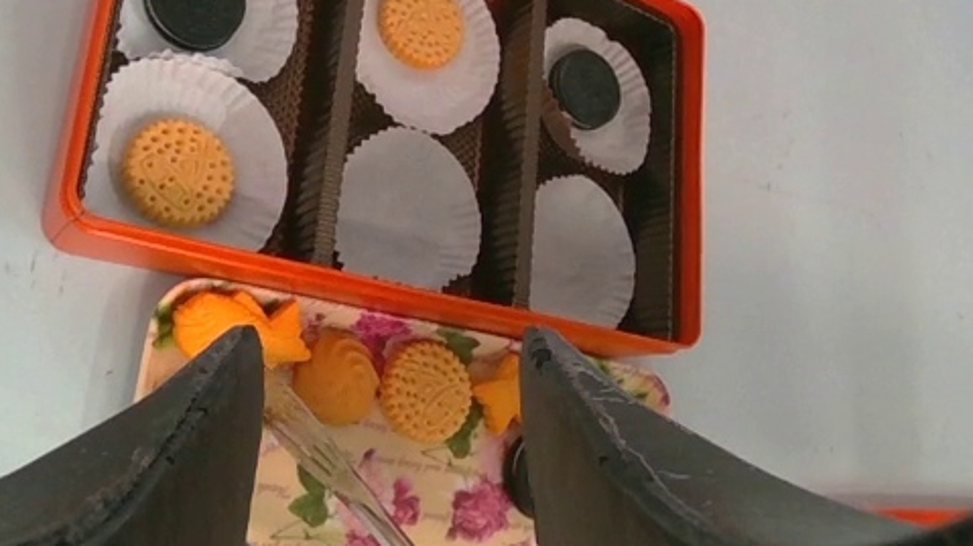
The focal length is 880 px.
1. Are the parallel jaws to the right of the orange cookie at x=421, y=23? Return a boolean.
False
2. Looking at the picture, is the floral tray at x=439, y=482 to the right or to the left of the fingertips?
right
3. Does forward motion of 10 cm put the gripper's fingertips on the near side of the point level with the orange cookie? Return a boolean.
True
